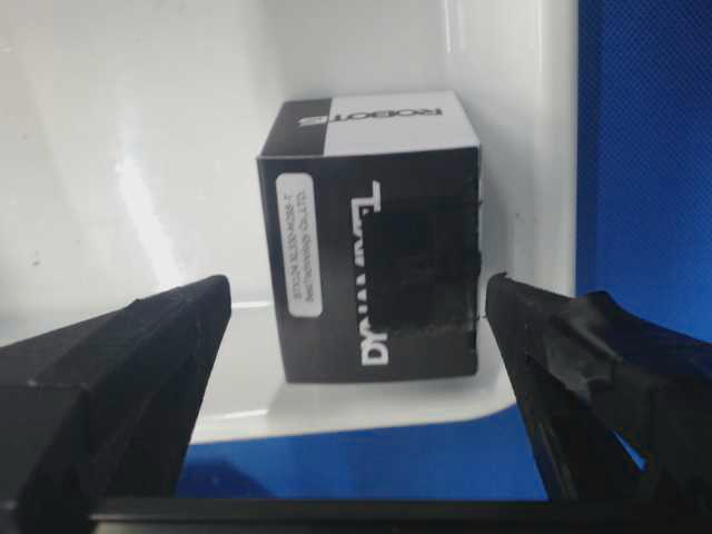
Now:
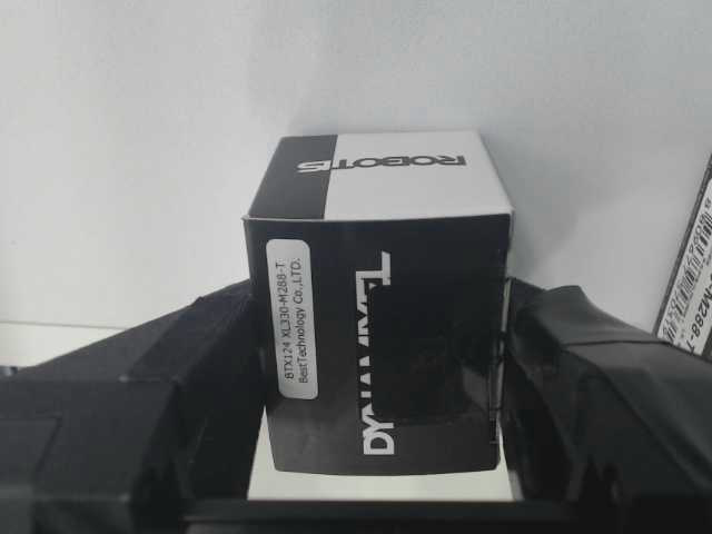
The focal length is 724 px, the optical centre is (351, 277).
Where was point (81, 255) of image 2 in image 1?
out of view
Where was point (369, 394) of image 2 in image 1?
moved
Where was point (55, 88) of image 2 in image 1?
out of view
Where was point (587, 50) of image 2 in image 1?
out of view
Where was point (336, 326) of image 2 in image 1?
moved
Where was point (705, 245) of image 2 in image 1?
out of view
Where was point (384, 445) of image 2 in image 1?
moved
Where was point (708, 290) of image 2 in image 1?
out of view
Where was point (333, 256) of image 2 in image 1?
moved
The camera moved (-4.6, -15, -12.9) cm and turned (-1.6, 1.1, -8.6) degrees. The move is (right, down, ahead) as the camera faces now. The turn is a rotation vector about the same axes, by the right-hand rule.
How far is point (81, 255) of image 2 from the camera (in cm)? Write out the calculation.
Match in image 1: out of view, so can't triangulate
Depth ≈ 19.4 cm
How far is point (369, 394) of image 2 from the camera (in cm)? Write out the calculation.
Match in image 1: it moved, so can't triangulate
Depth ≈ 14.1 cm
